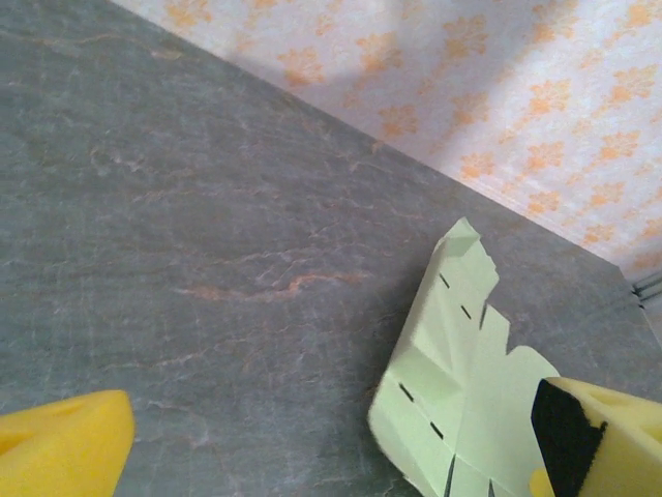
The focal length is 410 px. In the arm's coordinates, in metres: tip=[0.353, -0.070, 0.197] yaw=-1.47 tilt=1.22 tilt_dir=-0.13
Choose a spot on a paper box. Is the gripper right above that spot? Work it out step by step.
Paper box: at (455, 373)
Where the gripper would land: below the image
Gap right in the image ≈ 0.208 m
Gap up in the image ≈ 0.105 m
Image right, in the arm's axes = (cos(yaw), sin(yaw)) = (cos(-1.47), sin(-1.47)) = (0.101, -0.995)
Image up, in the arm's axes = (-sin(yaw), cos(yaw)) = (0.995, 0.101)
Move = gap right × image right + gap up × image up = 0.208 × (0.101, -0.995) + 0.105 × (0.995, 0.101) = (0.125, -0.196) m
New position = tip + move = (0.353, -0.070) + (0.125, -0.196) = (0.478, -0.266) m
Distance to move = √(0.125² + (-0.196)²) = 0.232 m
Lined up (within 0.02 m)? 0.232 ≥ 0.02, so no
